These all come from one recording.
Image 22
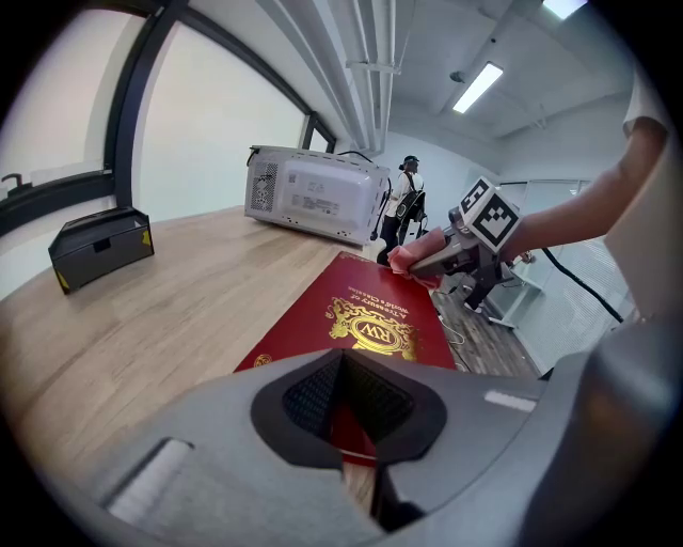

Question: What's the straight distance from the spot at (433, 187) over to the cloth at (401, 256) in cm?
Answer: 370.1

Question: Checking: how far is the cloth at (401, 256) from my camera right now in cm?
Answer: 27.0

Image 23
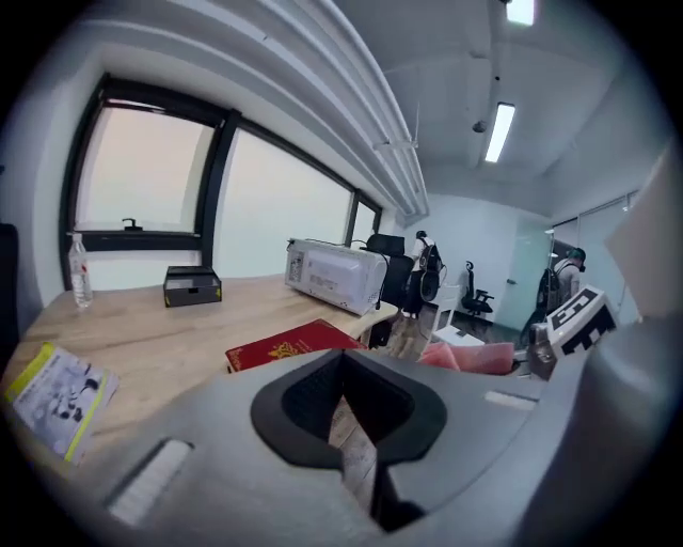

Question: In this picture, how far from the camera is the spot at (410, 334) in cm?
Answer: 201.5

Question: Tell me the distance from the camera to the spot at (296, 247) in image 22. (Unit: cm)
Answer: 40.9

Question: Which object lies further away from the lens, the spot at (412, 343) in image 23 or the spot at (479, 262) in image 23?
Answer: spot at (479, 262) in image 23

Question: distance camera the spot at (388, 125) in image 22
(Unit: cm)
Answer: 268.9

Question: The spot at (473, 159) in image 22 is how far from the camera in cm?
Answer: 247.5

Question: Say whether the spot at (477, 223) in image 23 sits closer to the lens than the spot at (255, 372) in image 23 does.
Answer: no

